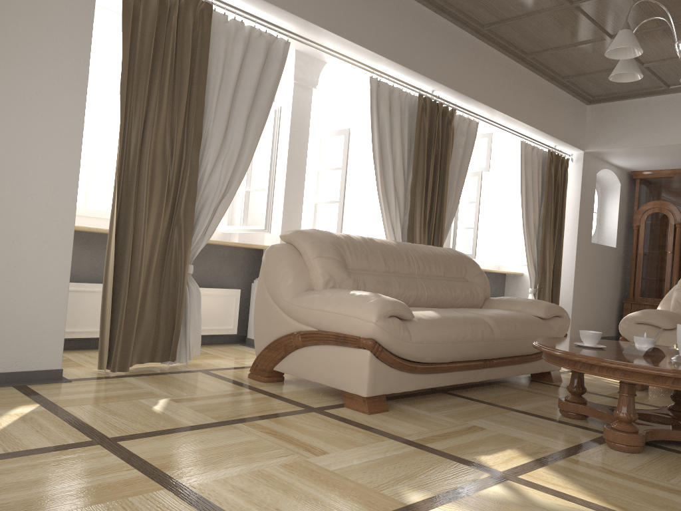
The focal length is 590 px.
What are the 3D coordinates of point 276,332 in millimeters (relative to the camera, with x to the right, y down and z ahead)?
(-352, 426, 3272)

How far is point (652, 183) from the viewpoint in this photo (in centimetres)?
783

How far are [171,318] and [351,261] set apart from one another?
1117mm

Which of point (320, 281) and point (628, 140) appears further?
point (628, 140)

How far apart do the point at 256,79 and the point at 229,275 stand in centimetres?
158

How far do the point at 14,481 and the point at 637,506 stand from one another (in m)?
1.89

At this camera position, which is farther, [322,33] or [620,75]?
[322,33]

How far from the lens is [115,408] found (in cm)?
252

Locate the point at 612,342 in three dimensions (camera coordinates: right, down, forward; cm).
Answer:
(148, 48, 322)

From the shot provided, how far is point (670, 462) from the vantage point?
7.91ft

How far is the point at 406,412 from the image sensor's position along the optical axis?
9.48 ft

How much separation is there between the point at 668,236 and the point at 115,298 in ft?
23.1

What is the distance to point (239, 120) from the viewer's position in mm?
3804

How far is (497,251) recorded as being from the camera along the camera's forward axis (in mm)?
7686

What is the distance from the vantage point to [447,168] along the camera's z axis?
5.27m

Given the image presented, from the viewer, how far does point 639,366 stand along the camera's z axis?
92.9 inches

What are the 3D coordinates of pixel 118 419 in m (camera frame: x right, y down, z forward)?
(-0.89, 0.66, 2.36)

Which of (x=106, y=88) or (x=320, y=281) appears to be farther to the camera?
(x=106, y=88)

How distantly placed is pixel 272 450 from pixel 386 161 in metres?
3.15

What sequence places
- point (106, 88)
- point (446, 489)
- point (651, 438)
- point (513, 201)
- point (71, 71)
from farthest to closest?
point (513, 201) > point (106, 88) > point (71, 71) > point (651, 438) > point (446, 489)

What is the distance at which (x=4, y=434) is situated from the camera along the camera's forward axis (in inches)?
81.0

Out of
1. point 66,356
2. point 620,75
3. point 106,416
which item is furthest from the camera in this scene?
point 66,356

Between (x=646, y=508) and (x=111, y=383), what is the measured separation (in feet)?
7.86
